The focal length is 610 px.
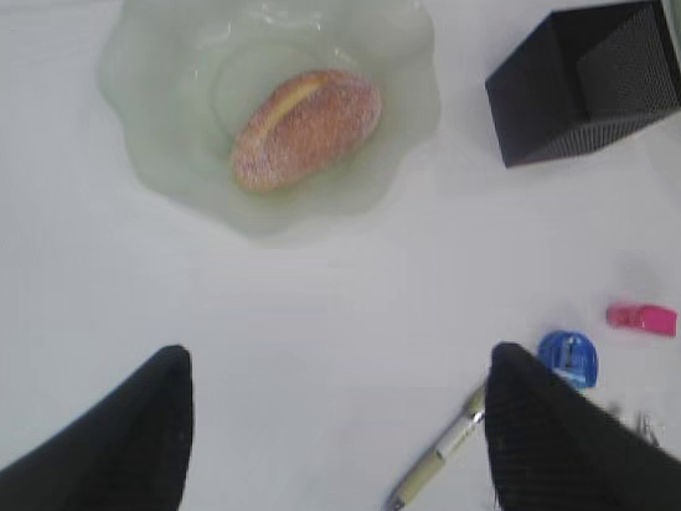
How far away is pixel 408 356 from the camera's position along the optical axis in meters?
0.43

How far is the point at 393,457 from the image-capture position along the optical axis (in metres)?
0.42

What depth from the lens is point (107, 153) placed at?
420mm

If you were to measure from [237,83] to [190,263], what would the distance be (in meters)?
0.13

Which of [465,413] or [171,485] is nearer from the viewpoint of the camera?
[171,485]

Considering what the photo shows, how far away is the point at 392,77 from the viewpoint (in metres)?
0.42

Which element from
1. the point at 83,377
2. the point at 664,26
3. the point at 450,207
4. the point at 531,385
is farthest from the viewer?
the point at 450,207

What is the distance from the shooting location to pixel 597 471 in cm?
7.8

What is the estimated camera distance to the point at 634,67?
384 millimetres

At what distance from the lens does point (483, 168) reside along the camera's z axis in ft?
1.48

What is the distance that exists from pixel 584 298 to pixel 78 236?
1.173 ft

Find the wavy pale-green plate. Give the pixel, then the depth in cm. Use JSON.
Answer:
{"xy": [168, 68], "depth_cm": 41.0}

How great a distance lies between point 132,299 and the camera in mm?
410

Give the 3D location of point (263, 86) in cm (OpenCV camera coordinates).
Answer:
(-5.6, -12.3, 43.6)

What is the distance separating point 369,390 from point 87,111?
0.28 m

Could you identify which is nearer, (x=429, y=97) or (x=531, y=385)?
(x=531, y=385)

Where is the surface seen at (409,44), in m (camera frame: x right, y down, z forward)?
(0.047, -0.142, 0.407)

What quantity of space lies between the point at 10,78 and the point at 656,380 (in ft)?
1.65
